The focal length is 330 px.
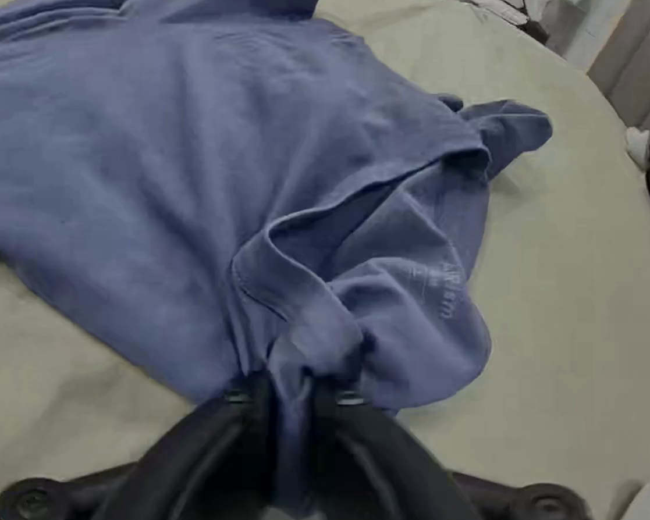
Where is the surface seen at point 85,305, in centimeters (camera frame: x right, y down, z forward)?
(-8.9, 1.9, 10.3)

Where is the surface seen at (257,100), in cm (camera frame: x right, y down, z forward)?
(-3.4, -8.2, 15.6)

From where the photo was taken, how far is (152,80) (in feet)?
0.478

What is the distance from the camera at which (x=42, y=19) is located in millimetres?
153

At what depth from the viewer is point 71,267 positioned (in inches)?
4.06

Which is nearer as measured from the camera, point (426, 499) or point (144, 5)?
point (426, 499)

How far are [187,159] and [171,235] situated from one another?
1.43 inches

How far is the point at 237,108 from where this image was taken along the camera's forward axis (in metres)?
0.150

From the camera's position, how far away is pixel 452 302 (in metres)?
0.119

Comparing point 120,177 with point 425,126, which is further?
point 425,126

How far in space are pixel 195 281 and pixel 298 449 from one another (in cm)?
6.9

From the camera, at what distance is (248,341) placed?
0.363 ft

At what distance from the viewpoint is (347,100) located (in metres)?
0.164

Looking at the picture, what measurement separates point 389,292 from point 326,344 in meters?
0.029

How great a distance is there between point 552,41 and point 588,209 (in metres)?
3.248

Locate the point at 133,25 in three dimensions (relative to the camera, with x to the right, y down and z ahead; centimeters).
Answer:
(-13.3, -16.4, 16.7)

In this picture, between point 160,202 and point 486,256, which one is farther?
point 486,256

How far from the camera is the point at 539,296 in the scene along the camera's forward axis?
172mm

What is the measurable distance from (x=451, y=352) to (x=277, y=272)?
6.9 centimetres

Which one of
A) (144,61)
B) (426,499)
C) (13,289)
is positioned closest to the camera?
(426,499)

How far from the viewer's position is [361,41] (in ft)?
0.717

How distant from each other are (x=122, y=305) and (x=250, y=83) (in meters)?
0.132

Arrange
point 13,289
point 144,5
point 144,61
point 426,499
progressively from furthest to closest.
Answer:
point 144,5 → point 144,61 → point 13,289 → point 426,499
